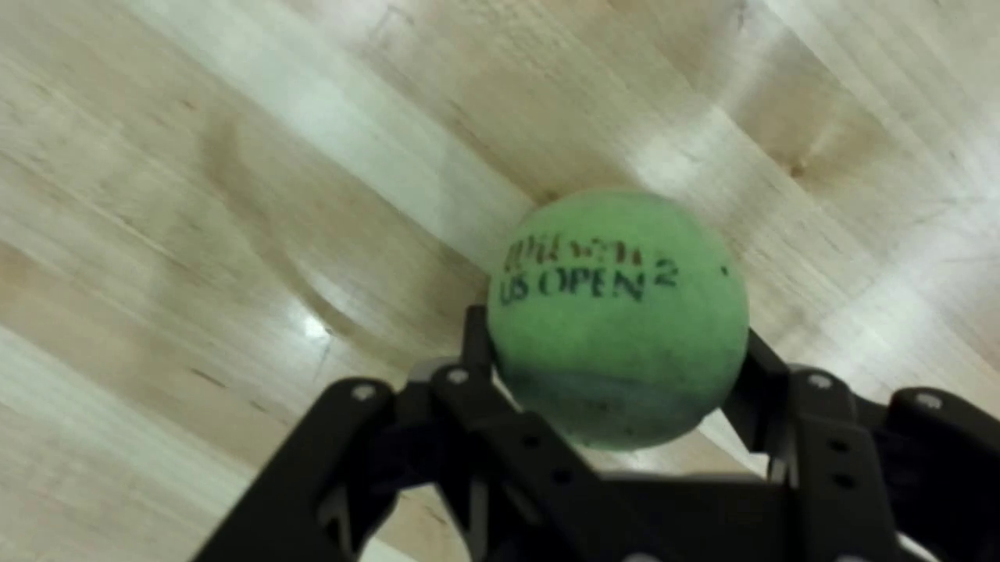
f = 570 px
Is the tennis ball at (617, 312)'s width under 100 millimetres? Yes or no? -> yes
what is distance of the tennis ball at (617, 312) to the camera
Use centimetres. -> around 11.5 centimetres
